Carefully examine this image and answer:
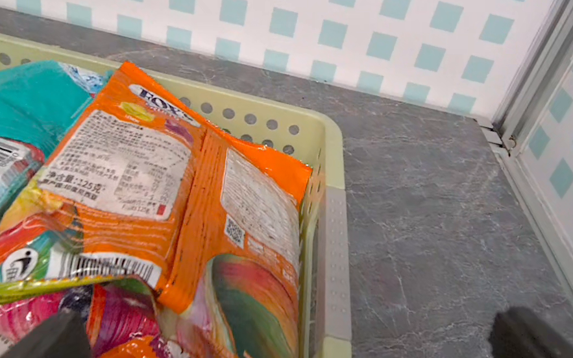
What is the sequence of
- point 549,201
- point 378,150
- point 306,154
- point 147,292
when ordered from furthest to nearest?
point 549,201 > point 378,150 > point 306,154 > point 147,292

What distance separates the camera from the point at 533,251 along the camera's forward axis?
36.7 cm

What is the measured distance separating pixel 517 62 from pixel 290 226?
412 millimetres

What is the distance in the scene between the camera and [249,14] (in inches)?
19.30

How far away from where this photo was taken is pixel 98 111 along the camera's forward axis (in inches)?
8.02

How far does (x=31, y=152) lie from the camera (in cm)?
18.8

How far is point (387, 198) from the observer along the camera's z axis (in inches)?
14.79

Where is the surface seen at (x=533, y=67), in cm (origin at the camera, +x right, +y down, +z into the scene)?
(29.0, -12.5, 49.7)

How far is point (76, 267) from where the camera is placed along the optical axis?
14.1cm

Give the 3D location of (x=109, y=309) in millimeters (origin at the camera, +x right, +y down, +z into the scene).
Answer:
(-69, 46, 182)

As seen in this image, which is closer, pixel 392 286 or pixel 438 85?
pixel 392 286

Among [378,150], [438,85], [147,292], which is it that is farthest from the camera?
[438,85]

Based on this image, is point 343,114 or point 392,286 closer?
point 392,286

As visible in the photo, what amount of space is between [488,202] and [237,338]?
1.042ft

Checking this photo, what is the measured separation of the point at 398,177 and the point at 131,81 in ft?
0.821

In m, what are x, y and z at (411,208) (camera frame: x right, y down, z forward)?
(0.105, 0.020, 0.373)

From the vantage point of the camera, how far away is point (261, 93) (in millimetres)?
442

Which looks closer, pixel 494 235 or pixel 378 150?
pixel 494 235

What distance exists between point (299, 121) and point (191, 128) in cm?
7.9

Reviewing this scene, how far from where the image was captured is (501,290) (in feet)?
1.084

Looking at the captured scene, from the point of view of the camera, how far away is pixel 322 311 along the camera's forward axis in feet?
0.614

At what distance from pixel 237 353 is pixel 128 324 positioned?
2.14 inches

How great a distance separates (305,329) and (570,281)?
0.282m
